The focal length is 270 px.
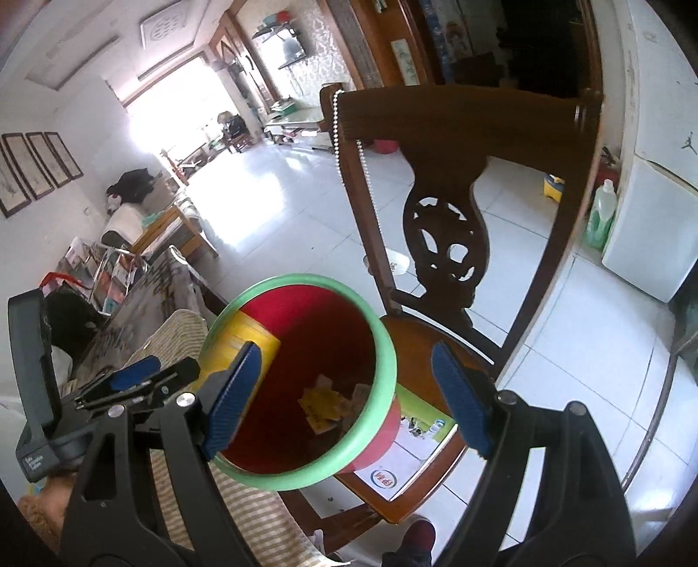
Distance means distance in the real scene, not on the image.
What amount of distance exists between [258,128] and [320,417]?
4.950m

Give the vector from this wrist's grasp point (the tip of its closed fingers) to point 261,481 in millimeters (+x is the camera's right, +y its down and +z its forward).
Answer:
(-71, 136, 36)

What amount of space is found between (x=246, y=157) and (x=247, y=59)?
1642mm

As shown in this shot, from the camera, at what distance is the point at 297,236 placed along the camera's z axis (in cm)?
181.7

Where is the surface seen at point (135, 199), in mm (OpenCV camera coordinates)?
(-2535, -896, 2403)

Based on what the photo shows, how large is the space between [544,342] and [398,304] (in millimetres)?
684

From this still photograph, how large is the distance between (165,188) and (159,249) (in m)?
1.426

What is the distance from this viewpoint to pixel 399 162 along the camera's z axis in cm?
197.3

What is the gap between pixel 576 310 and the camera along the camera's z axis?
2.646ft

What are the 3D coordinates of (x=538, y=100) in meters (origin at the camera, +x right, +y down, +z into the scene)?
(0.180, -0.163, 0.162)

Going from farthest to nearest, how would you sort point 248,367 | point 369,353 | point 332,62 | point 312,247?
point 332,62, point 312,247, point 369,353, point 248,367

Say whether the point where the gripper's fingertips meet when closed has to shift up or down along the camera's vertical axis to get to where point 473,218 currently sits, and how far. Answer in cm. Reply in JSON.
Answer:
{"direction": "up", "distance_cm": 11.2}

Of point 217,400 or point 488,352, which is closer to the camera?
point 217,400

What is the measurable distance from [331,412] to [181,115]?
544.3cm

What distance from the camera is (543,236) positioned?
1.094m

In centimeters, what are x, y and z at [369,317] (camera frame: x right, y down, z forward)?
(2.2, 4.2, 25.6)

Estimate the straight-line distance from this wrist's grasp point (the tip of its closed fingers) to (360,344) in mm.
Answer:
210

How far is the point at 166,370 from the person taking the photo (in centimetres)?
14.2

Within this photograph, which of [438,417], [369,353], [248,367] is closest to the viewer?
[248,367]

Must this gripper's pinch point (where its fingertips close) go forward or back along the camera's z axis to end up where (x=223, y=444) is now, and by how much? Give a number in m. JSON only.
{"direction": "back", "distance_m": 0.060}

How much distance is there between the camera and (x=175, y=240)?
185.2 cm

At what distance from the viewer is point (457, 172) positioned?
309 mm

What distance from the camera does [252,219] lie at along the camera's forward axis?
227.4 centimetres

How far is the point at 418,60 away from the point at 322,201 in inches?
51.67

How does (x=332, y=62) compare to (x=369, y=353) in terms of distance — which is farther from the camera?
(x=332, y=62)

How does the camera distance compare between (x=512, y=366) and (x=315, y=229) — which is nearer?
(x=512, y=366)

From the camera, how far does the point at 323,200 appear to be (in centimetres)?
200.2
